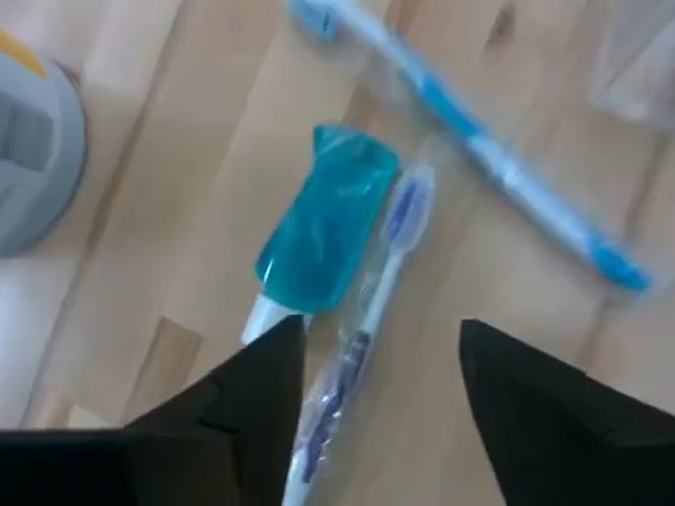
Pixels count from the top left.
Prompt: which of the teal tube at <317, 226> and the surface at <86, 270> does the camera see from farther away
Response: surface at <86, 270>

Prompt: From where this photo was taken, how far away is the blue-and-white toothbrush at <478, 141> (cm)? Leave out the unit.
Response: 16.9

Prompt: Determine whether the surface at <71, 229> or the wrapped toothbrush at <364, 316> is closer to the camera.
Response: wrapped toothbrush at <364, 316>

